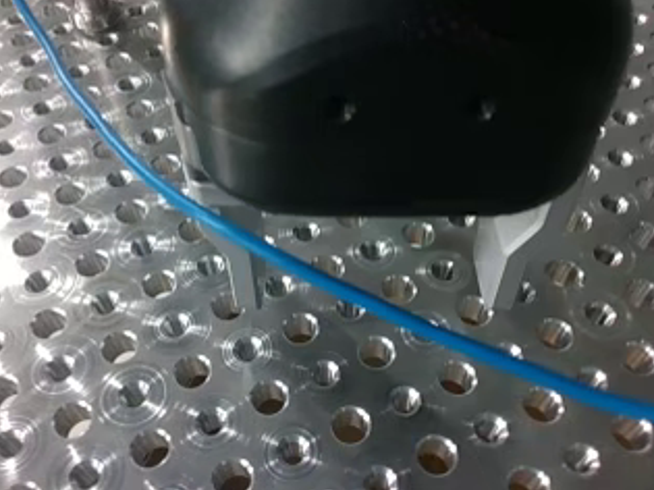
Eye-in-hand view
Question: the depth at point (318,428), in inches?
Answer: ~5.6 inches

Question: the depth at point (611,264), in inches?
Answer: ~6.7 inches

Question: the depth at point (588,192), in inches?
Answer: ~7.4 inches

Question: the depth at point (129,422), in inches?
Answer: ~5.7 inches

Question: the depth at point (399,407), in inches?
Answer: ~5.8 inches

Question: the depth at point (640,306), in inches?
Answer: ~6.4 inches

